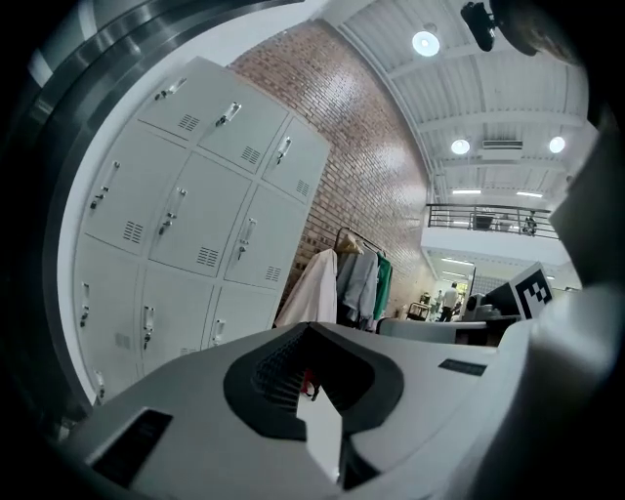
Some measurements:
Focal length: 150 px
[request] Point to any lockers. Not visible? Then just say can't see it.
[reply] (x=194, y=215)
